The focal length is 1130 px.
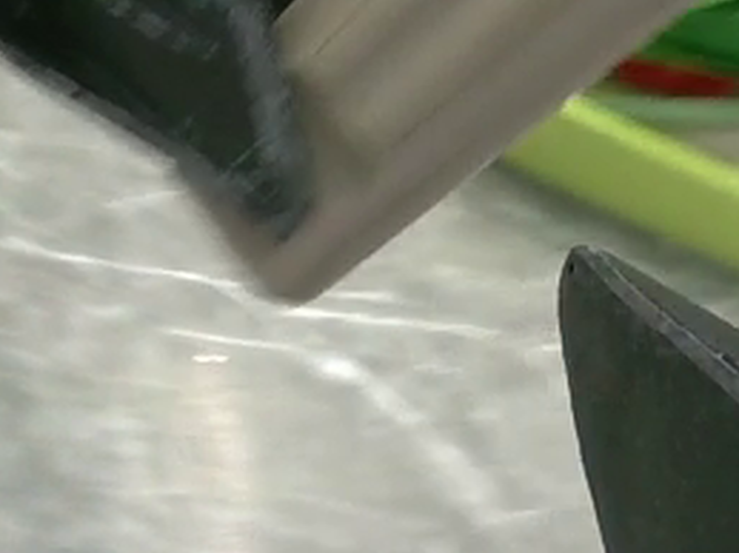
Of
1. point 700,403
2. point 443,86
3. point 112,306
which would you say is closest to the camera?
point 700,403

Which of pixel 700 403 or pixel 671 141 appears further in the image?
pixel 671 141

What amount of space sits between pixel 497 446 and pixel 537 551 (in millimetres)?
47

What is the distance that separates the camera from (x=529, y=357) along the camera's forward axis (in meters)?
0.536

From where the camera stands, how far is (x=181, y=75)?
22.0cm

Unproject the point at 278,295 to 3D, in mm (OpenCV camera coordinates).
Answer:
(-20, 4, 242)

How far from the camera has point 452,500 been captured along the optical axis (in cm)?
49.0

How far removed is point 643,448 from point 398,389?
1.299ft

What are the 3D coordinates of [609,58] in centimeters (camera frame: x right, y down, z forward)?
(4.1, -3.8, 19.4)

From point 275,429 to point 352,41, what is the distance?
12.08 inches

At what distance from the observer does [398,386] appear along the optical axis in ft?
1.687

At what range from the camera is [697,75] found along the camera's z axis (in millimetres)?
512

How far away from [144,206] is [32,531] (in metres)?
0.165

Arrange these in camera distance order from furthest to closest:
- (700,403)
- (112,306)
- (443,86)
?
(112,306)
(443,86)
(700,403)

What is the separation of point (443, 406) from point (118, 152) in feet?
0.662

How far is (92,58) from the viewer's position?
22.8cm

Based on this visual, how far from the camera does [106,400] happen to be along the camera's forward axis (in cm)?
48.3

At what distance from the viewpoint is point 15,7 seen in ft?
0.736

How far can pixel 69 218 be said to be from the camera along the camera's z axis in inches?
20.77

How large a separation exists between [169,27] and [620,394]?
0.417 ft

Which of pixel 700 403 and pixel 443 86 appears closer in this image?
pixel 700 403

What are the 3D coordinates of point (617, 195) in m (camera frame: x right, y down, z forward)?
(0.120, -0.041, 0.560)

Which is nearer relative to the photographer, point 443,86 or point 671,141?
point 443,86
